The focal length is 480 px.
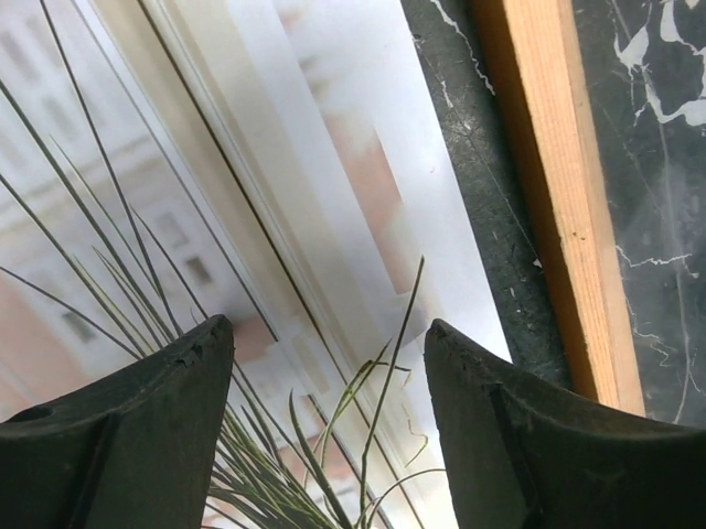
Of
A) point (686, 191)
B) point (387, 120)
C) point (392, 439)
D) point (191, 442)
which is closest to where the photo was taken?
point (191, 442)

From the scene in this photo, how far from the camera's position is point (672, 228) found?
0.159 meters

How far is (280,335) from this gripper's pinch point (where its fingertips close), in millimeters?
16

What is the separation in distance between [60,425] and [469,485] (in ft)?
0.260

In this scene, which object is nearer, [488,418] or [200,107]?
[488,418]

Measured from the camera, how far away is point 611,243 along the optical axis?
15.5cm

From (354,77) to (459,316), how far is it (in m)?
0.082

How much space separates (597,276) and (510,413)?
0.087 meters

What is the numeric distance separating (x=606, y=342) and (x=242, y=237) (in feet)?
0.408

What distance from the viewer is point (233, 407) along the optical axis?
6.47 inches

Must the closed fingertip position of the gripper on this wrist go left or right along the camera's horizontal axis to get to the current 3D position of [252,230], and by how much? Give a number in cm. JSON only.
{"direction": "left", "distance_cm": 2.1}

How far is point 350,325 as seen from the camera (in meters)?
0.155

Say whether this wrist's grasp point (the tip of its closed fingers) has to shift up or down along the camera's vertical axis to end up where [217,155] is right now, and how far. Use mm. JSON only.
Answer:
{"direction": "up", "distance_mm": 48}

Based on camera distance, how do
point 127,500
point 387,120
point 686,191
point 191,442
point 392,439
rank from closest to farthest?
point 127,500, point 191,442, point 387,120, point 686,191, point 392,439

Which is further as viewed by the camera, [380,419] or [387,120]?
[380,419]

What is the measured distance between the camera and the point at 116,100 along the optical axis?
0.379 feet

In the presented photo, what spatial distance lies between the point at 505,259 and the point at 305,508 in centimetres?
12.7

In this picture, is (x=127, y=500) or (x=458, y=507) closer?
(x=127, y=500)

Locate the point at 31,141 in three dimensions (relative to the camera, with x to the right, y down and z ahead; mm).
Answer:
(-81, -31, 117)

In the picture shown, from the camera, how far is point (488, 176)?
0.466ft

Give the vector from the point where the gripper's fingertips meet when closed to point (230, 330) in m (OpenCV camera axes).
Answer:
(-0.029, 0.001, -0.004)

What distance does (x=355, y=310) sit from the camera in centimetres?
15.3

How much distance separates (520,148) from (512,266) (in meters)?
0.041

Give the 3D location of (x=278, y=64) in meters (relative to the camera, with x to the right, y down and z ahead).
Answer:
(-0.019, -0.050, 0.118)

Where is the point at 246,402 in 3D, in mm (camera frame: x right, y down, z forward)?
(-37, 48, 164)

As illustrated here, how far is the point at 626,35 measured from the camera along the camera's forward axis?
5.12 inches

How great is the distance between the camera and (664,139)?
145 mm
